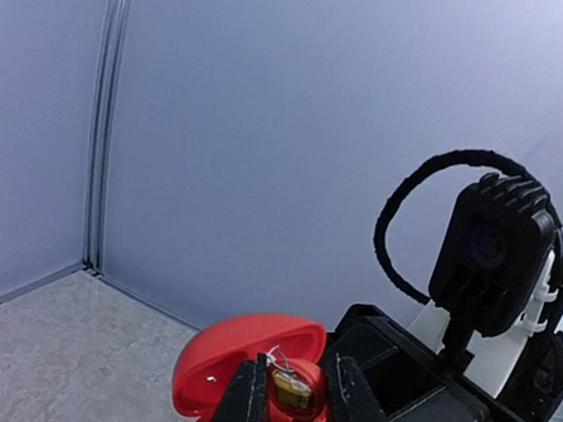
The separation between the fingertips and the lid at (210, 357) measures two centimetres.
